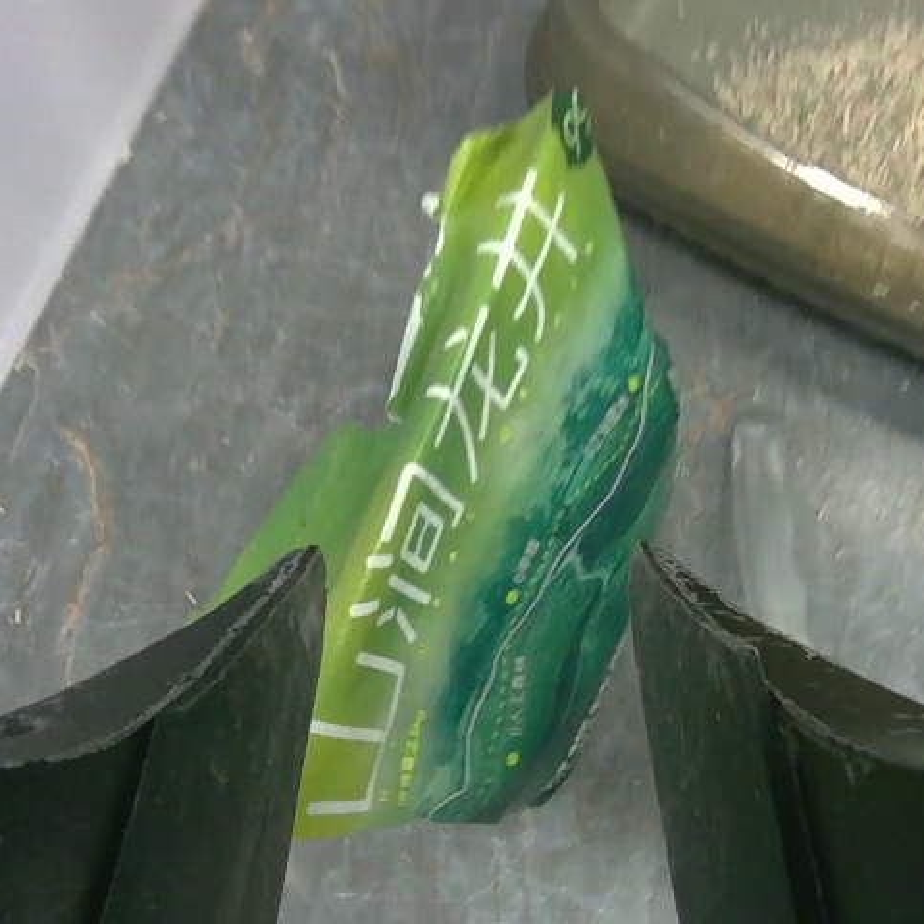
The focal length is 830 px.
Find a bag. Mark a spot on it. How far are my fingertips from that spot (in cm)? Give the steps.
Where the fingertips would meet: at (479, 568), depth ≈ 14.9 cm
Bag: at (507, 520), depth ≈ 26.4 cm
Ahead = object depth - fingertip depth = 26.4 - 14.9 = 11.5 cm
Right of the fingertips ≈ 0.8 cm
Down from the fingertips ≈ -0.1 cm
Distance = √(ahead² + right² + down²) = √(11.5² + 0.8² + (-0.1)²) = 11.5 cm
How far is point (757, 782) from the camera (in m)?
0.082
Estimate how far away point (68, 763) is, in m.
0.059
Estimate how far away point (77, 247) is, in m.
0.522
